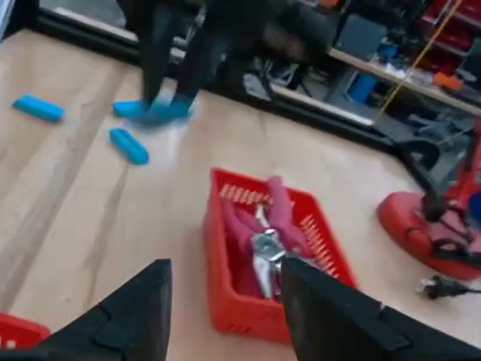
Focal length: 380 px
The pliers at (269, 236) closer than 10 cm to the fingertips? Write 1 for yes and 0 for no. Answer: 0
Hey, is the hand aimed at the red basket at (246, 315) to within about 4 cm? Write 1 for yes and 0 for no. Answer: 0
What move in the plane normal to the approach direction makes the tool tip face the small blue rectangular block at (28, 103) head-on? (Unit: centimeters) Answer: Left: 19.1 cm; up: 1.8 cm
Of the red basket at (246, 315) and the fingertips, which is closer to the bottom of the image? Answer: The red basket at (246, 315)
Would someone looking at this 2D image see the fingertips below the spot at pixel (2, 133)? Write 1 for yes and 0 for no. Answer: 1
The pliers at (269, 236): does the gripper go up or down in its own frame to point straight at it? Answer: Down
